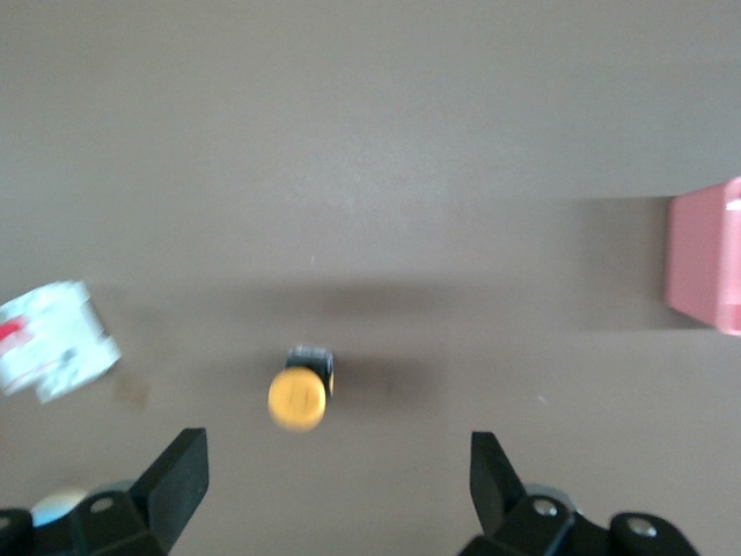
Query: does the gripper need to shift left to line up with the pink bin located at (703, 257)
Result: No
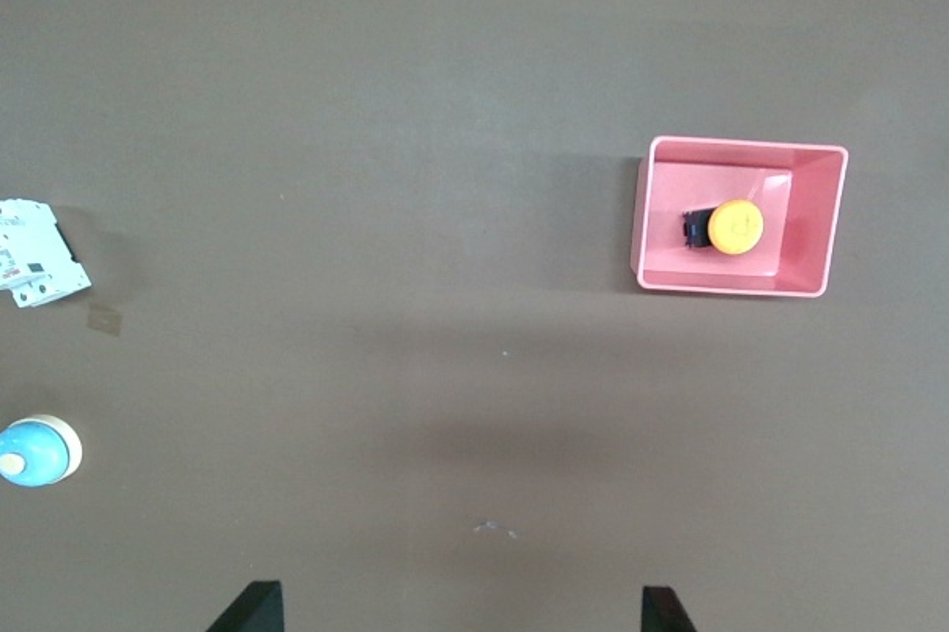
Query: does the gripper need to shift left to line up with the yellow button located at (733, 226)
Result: No
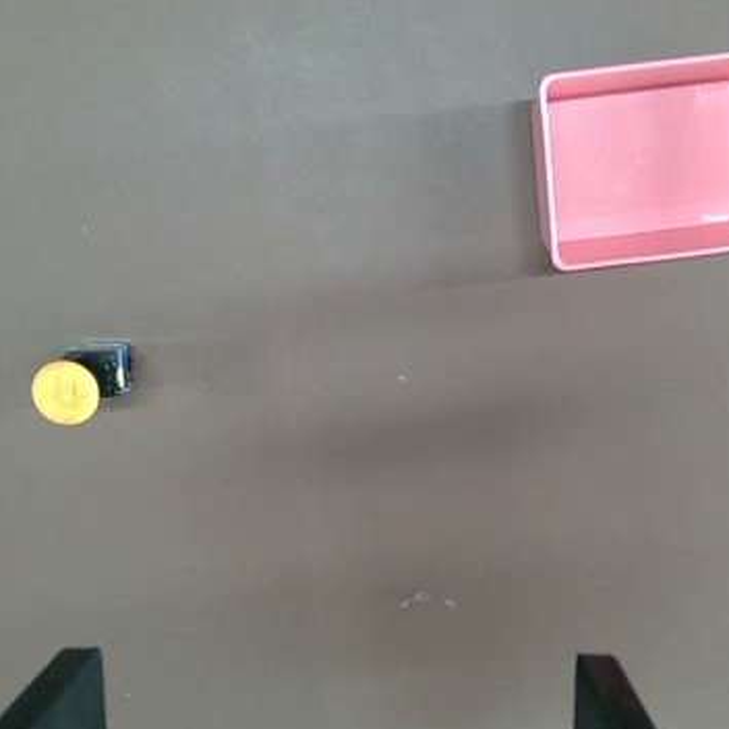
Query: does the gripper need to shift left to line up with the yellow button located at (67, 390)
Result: Yes
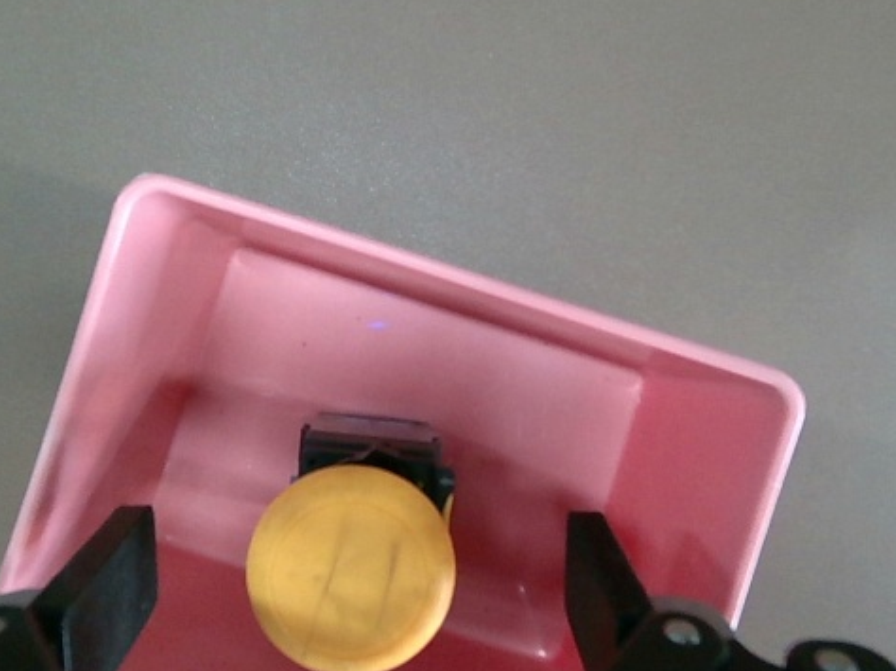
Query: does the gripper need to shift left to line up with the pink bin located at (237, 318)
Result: Yes
